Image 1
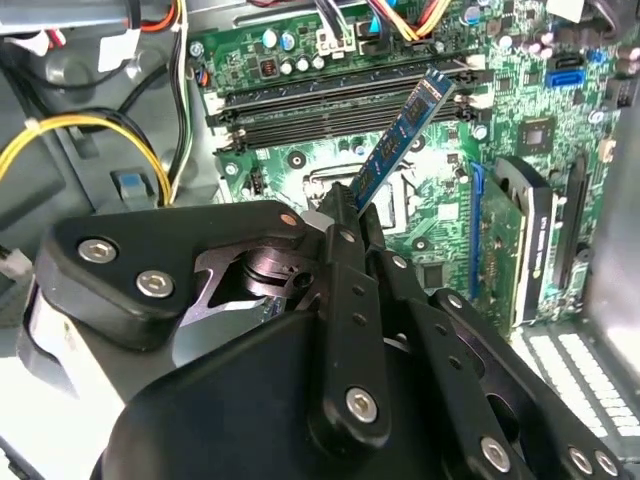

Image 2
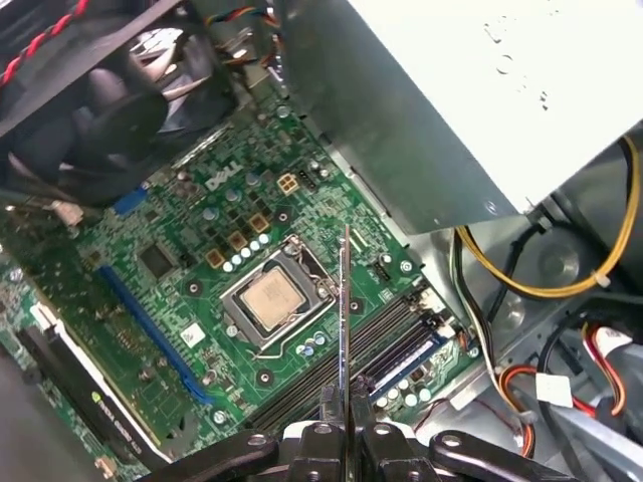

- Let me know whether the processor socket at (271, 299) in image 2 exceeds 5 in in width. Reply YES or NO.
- NO
